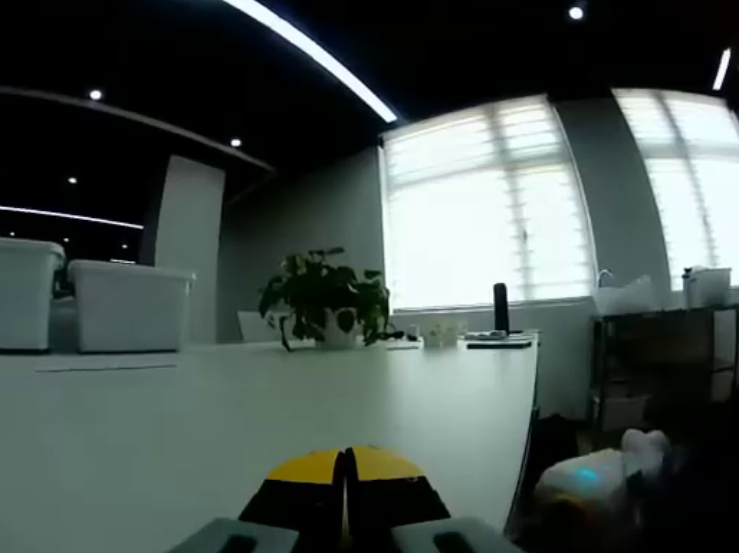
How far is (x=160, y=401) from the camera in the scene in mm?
240

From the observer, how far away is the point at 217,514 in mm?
81

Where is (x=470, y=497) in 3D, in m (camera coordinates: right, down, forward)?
(0.045, 0.092, 0.098)

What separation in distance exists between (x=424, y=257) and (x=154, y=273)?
2.117m

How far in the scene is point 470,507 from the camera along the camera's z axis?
0.298ft

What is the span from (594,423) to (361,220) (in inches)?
102.67

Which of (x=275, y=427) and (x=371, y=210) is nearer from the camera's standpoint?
(x=275, y=427)

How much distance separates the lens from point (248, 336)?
1.395 meters

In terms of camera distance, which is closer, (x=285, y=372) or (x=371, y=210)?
(x=285, y=372)

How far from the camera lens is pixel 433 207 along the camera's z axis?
100.00 inches

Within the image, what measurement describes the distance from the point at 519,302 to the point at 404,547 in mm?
2276

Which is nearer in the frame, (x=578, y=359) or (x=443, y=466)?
(x=443, y=466)

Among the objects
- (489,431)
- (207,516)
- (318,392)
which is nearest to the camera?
(207,516)

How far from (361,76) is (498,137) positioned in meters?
1.264

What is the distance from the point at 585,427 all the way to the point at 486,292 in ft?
4.322

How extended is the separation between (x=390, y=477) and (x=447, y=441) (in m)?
0.106

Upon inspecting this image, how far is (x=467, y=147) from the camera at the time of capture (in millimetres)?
2449

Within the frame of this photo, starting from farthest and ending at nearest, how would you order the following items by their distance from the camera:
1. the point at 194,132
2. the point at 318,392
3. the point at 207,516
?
the point at 194,132
the point at 318,392
the point at 207,516

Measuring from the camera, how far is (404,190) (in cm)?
270.8

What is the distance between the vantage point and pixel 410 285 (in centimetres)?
254.7

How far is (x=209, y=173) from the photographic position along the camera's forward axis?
9.693ft

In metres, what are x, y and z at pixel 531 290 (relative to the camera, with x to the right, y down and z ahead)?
(1.209, 0.085, 2.041)

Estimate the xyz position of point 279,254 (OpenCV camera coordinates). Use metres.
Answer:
(-1.017, -0.255, 3.359)
